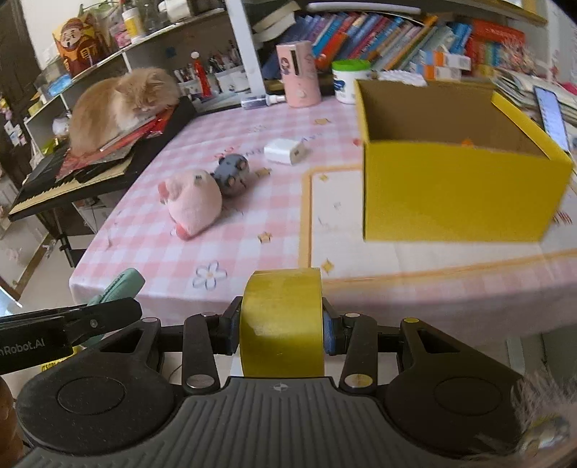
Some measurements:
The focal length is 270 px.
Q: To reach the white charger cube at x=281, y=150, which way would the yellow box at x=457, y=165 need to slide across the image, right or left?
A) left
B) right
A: A
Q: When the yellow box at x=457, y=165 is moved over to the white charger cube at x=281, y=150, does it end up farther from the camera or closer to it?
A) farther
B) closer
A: A
